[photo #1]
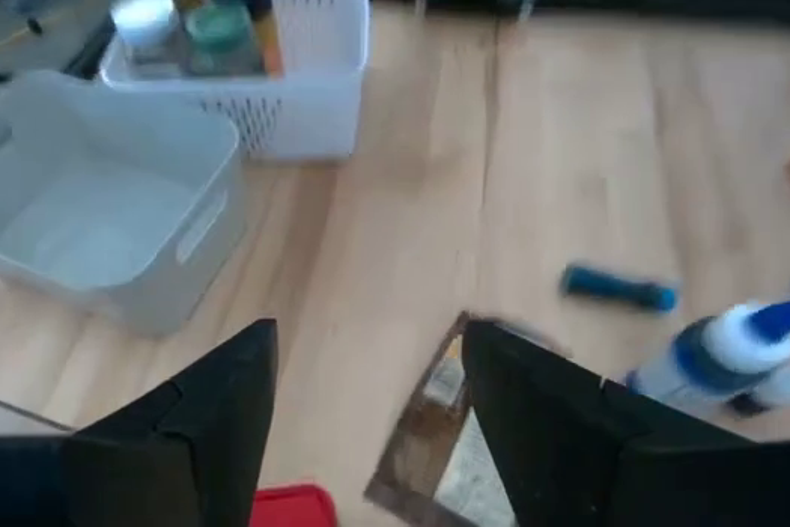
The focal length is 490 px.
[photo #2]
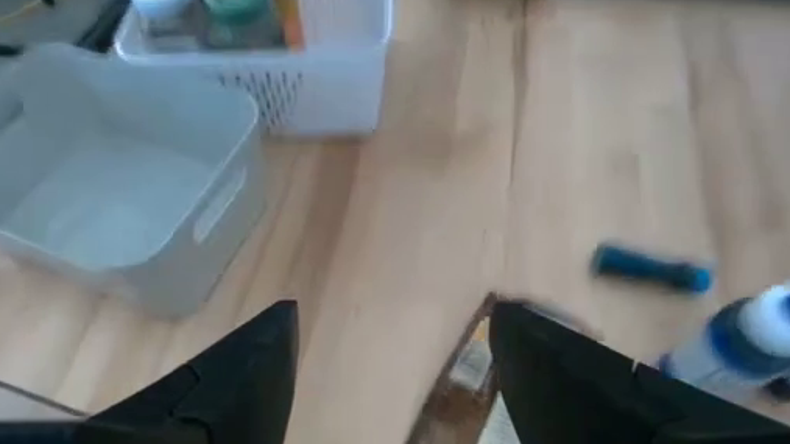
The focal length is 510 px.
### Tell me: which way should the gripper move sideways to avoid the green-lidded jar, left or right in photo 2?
right

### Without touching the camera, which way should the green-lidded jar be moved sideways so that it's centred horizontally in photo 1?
right

